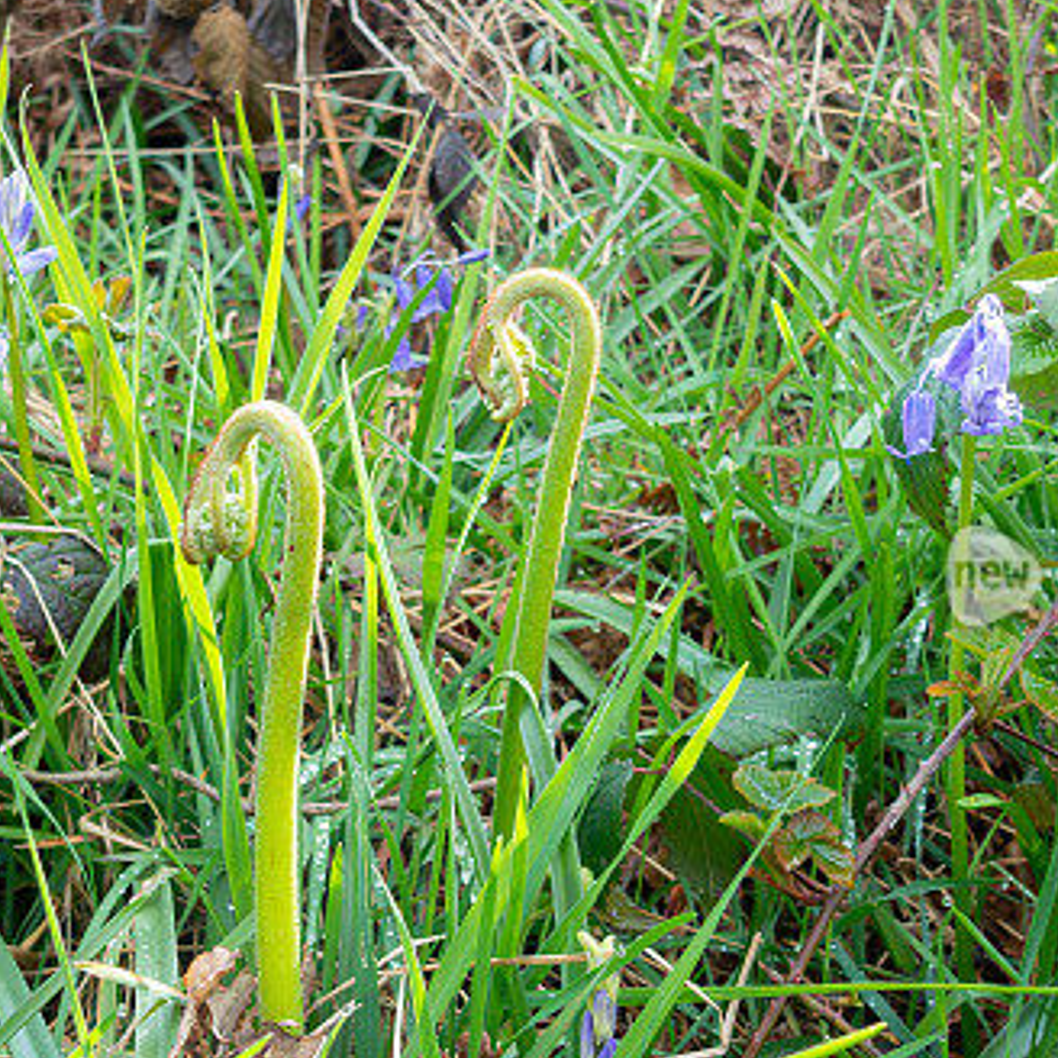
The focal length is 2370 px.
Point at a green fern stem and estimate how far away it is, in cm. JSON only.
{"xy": [288, 659], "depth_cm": 53.9}
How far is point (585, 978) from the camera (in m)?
0.58
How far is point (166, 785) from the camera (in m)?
0.67
